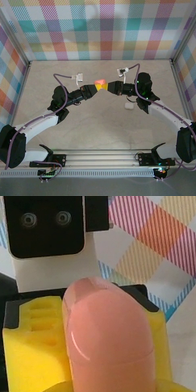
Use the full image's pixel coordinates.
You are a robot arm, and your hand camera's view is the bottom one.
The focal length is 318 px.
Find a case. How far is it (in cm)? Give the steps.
Position in the image: (109, 360)
Opposite edges: (71, 373), (155, 360)
Size in pixels = √((155 - 71)² + (373 - 360)²) = 85 px
Physical size ≈ 2.1 cm
Distance from the camera = focal length × physical size / size in pixels = 318 × 2.1 / 85 = 7.9 cm
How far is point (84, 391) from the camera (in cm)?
7.5
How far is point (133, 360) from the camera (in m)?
0.073
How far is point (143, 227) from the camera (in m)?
0.714
